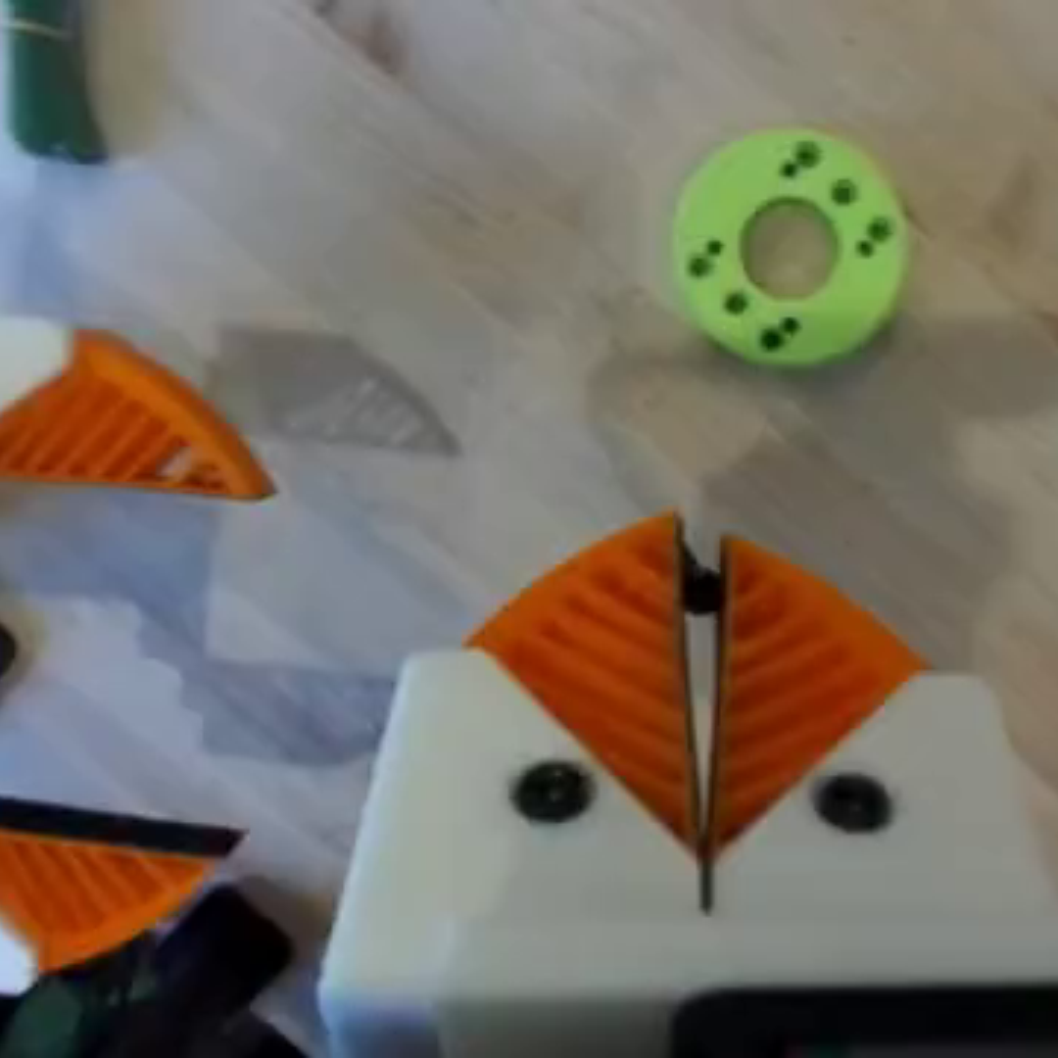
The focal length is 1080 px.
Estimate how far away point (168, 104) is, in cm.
42.3
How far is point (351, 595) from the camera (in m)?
0.449
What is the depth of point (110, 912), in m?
0.282
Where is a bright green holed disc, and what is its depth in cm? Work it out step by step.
Location: (786, 163)
Edge pixels: (671, 248), (906, 248)
Size in pixels = 906 − 671 = 235 px
True size ≈ 8.8 cm
Depth = focal length × true size / size in pixels = 1080 × 8.8 / 235 = 40.4 cm
